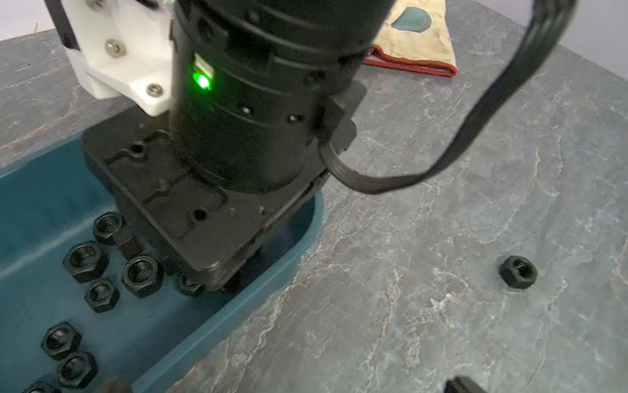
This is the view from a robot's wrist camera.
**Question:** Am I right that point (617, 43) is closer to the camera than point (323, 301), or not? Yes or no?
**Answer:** No

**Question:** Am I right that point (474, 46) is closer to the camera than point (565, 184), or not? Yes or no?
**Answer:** No

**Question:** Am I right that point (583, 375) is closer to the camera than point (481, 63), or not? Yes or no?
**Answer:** Yes

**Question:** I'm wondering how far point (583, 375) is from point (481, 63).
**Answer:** 36.6 centimetres

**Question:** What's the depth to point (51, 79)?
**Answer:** 34.1 centimetres

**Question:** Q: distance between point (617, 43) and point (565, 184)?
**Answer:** 27.7 centimetres

